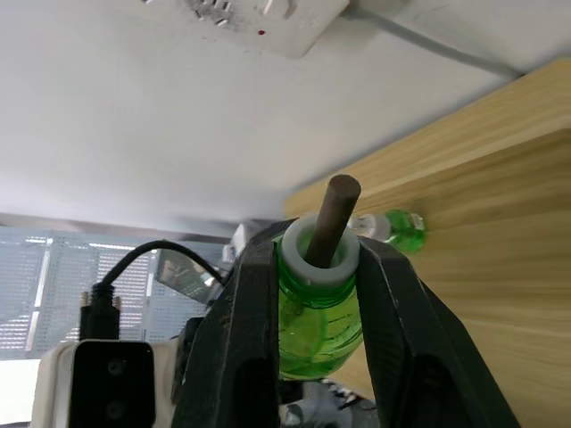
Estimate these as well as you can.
Q: What's the range from the camera to the brown wick located at <331, 215>?
A. 0.17 m B. 0.08 m C. 0.04 m
A: B
Q: which of the white collar located at <316, 275> and the point at <424, 179> does the camera see from farther away
A. the white collar located at <316, 275> B. the point at <424, 179>
A: B
Q: Which one is less deep in the scene, the point at <180, 360> or the point at <320, 94>?
A. the point at <180, 360> B. the point at <320, 94>
A: A
Q: Now find how far the point at <327, 133> is from the white collar located at <316, 275>.
A. 0.23 m B. 0.41 m
A: B
